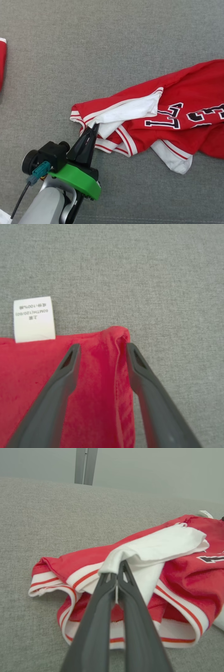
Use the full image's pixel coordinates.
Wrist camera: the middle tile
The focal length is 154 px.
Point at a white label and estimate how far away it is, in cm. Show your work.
Location: (33, 319)
Opposite edges: (30, 298), (35, 340)
Size in pixels = √((35 − 30)² + (340 − 298)²) = 42 px
True size ≈ 3.0 cm
Distance = focal length × true size / size in pixels = 154 × 3.0 / 42 = 11.0 cm
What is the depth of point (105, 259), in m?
0.141
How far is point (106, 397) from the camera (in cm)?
10.4
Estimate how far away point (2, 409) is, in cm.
9.6
